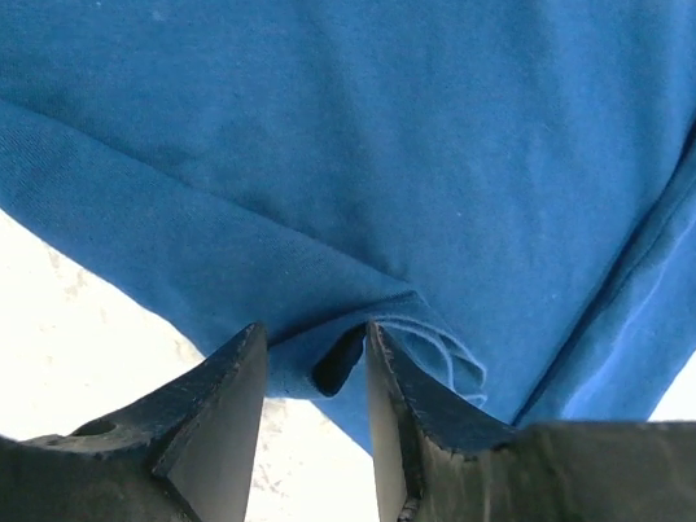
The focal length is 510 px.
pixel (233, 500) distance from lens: 104 mm
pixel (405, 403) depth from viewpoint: 87 mm
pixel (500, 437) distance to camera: 68 mm
